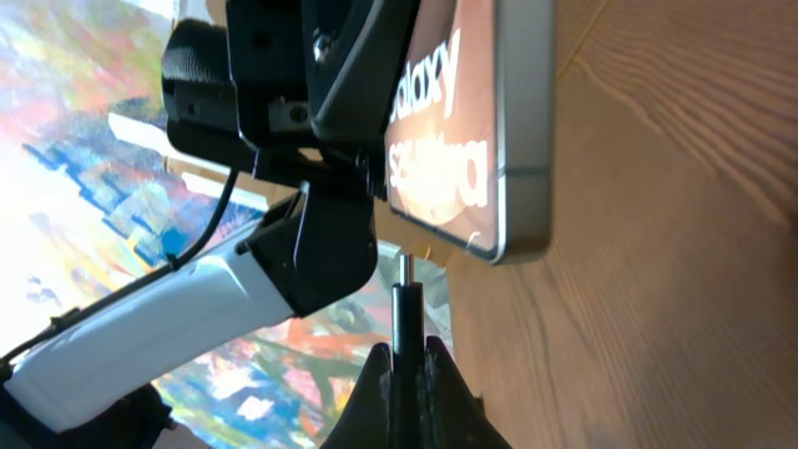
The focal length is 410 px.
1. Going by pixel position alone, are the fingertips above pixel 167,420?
Yes.
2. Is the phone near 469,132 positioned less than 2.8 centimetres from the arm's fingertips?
No.
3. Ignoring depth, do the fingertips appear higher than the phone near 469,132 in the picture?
No.
